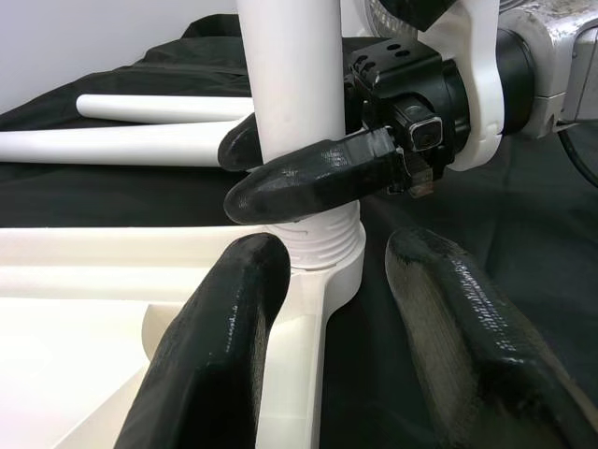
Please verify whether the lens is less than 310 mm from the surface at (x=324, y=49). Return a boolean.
True

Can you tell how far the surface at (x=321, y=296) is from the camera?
Approx. 177 mm

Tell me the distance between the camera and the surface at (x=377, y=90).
Approx. 148 mm

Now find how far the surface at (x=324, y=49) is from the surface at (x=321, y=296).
Approx. 106 mm

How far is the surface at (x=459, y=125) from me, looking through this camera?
Approx. 154 mm

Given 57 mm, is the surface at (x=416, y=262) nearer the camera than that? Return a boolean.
False

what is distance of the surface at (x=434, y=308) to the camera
Approx. 68 mm

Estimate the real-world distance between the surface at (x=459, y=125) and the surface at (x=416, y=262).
Approx. 99 mm

